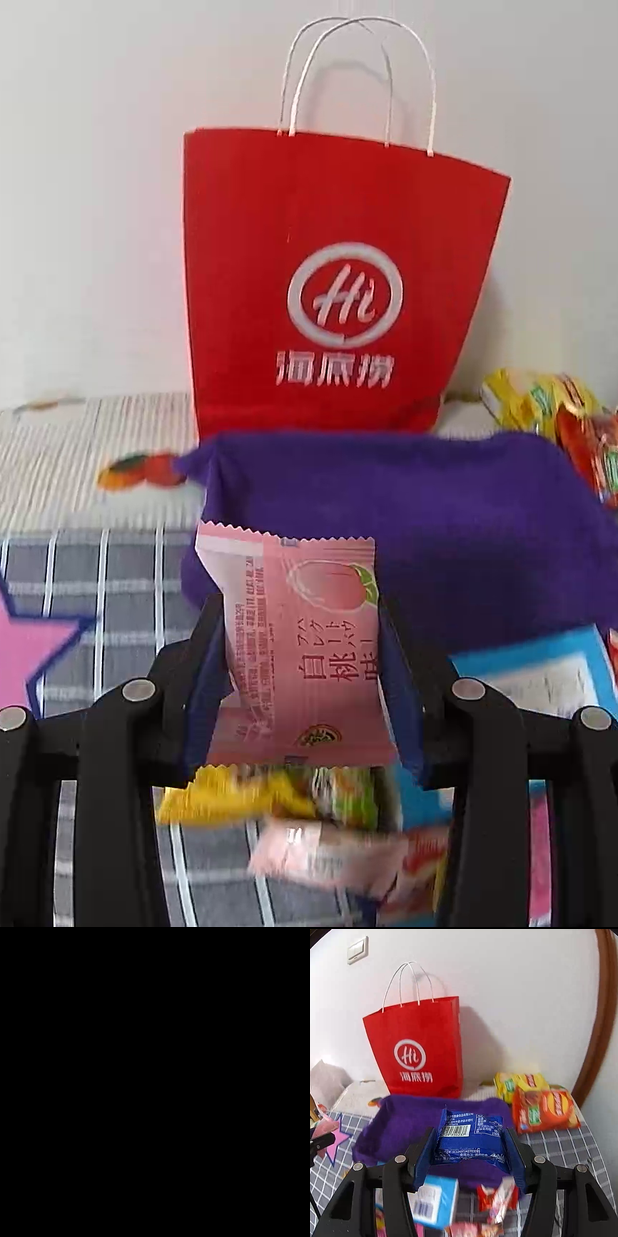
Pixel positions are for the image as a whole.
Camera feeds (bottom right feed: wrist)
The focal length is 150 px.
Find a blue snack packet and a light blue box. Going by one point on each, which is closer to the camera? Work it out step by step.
Blue snack packet: pixel (470, 1138), depth: about 10.0 cm
Light blue box: pixel (435, 1201), depth: about 17.8 cm
Depths: 10.0 < 17.8
Answer: blue snack packet
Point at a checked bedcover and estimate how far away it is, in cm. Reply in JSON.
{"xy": [564, 1145], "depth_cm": 30.0}
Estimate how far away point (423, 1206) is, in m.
0.170
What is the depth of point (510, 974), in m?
0.296
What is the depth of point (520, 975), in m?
0.295
